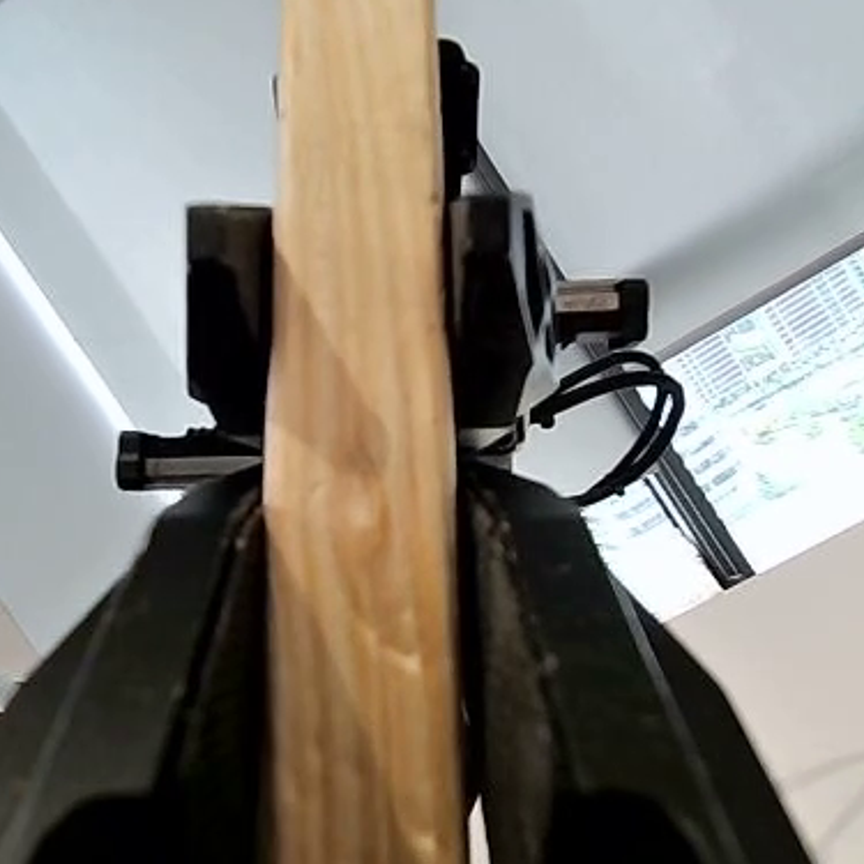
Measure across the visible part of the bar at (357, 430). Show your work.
Real size ~ 2.2 cm
Edge pixels: (266, 430), (452, 430)
Size in pixels = 452 - 266 = 186 px
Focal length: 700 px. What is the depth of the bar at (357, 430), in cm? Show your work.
Depth = focal length * real size / size in pixels = 700 * 2.2 / 186 = 8.3 cm
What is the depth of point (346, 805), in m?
0.07
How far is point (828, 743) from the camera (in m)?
0.37
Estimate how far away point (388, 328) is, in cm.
8.4
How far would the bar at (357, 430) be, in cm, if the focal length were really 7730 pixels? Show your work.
Depth = focal length * real size / size in pixels = 7730 * 2.2 / 186 = 91.4 cm
